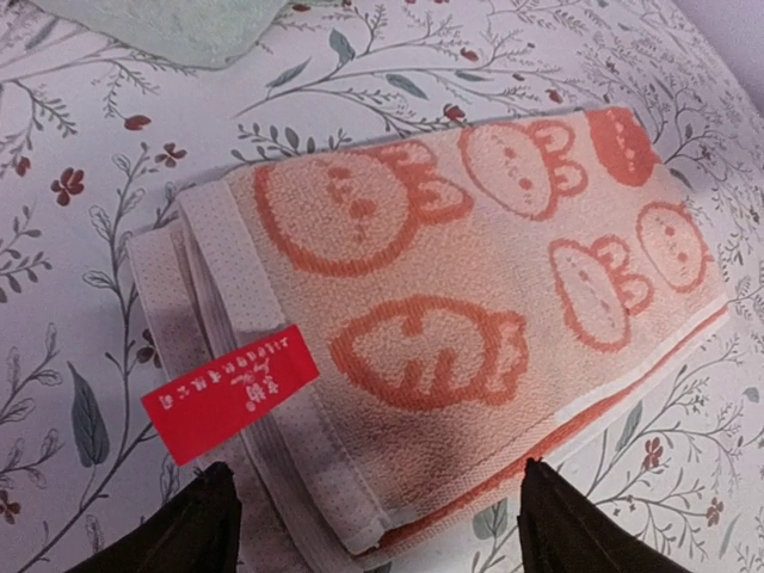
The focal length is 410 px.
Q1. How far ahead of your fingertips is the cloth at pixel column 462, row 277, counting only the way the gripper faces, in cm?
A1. 5.2 centimetres

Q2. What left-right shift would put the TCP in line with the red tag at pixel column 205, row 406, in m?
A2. left 0.034 metres

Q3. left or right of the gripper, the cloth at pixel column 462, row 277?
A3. right

